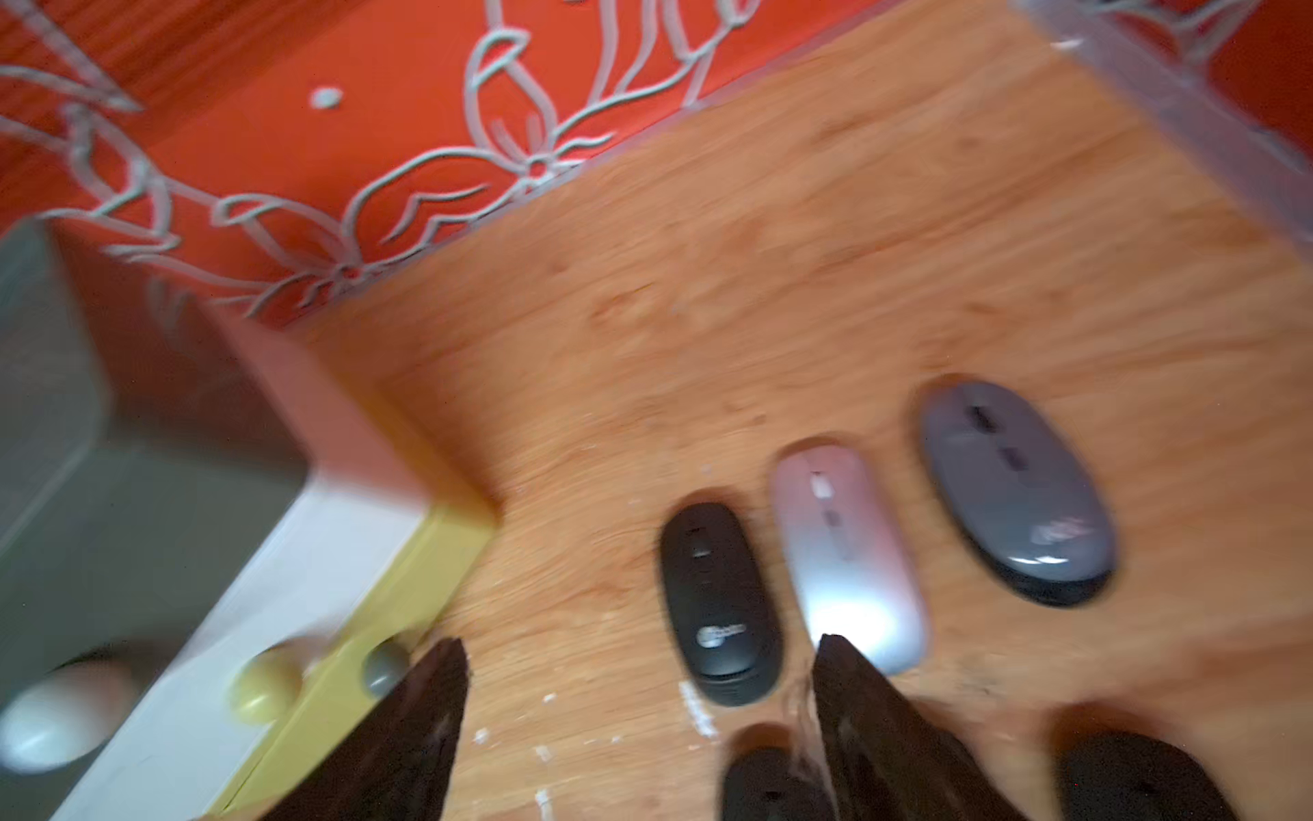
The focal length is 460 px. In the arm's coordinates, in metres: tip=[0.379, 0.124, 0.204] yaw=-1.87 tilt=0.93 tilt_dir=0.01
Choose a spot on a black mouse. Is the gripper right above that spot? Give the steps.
Black mouse: at (718, 600)
Spot straight below the gripper: (766, 638)
Error right in the image ≈ -0.024 m
Error up in the image ≈ 0.017 m
Image right, in the arm's axes = (cos(yaw), sin(yaw)) = (cos(-1.87), sin(-1.87)) = (-0.295, -0.956)
Image up, in the arm's axes = (-sin(yaw), cos(yaw)) = (0.956, -0.295)
Move = error right * image right + error up * image up = -0.024 * (-0.295, -0.956) + 0.017 * (0.956, -0.295) = (0.023, 0.018) m
Goal = tip + move = (0.379, 0.124) + (0.023, 0.018) = (0.402, 0.142) m
Distance to move = sqrt(0.023^2 + 0.018^2) = 0.029 m
Lined up (within 0.02 m)? 0.029 >= 0.02, so no
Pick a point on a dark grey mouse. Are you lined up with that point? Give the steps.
Dark grey mouse: at (1019, 494)
Spot straight below the gripper: (766, 638)
Error right in the image ≈ 0.124 m
Error up in the image ≈ 0.060 m
Image right, in the arm's axes = (cos(yaw), sin(yaw)) = (cos(-1.87), sin(-1.87)) = (-0.295, -0.956)
Image up, in the arm's axes = (-sin(yaw), cos(yaw)) = (0.956, -0.295)
Move = error right * image right + error up * image up = 0.124 * (-0.295, -0.956) + 0.060 * (0.956, -0.295) = (0.021, -0.136) m
Goal = tip + move = (0.379, 0.124) + (0.021, -0.136) = (0.400, -0.012) m
Distance to move = sqrt(0.021^2 + (-0.136)^2) = 0.138 m
Lined up (within 0.02 m)? 0.138 >= 0.02, so no
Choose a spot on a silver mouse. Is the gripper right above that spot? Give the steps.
Silver mouse: at (850, 566)
Spot straight below the gripper: (766, 638)
Error right in the image ≈ 0.045 m
Error up in the image ≈ 0.032 m
Image right, in the arm's axes = (cos(yaw), sin(yaw)) = (cos(-1.87), sin(-1.87)) = (-0.295, -0.956)
Image up, in the arm's axes = (-sin(yaw), cos(yaw)) = (0.956, -0.295)
Move = error right * image right + error up * image up = 0.045 * (-0.295, -0.956) + 0.032 * (0.956, -0.295) = (0.017, -0.052) m
Goal = tip + move = (0.379, 0.124) + (0.017, -0.052) = (0.396, 0.072) m
Distance to move = sqrt(0.017^2 + (-0.052)^2) = 0.055 m
Lined up (within 0.02 m)? 0.055 >= 0.02, so no
